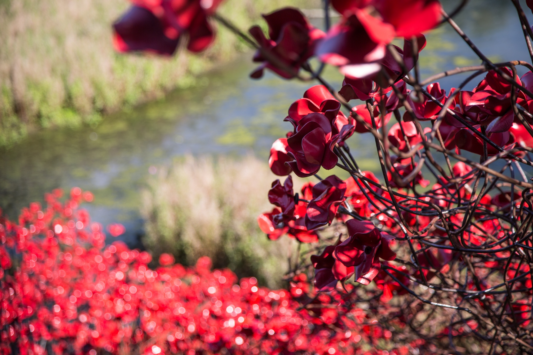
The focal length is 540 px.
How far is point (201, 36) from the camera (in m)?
0.654
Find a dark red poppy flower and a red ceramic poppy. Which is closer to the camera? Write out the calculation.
Dark red poppy flower: pixel (351, 52), depth ≈ 65.7 cm
Red ceramic poppy: pixel (364, 249), depth ≈ 100.9 cm
Depths: 65.7 < 100.9
Answer: dark red poppy flower
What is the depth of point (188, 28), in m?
0.643
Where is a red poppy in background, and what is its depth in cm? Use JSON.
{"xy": [286, 41], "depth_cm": 69.5}
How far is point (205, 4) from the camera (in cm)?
63.2
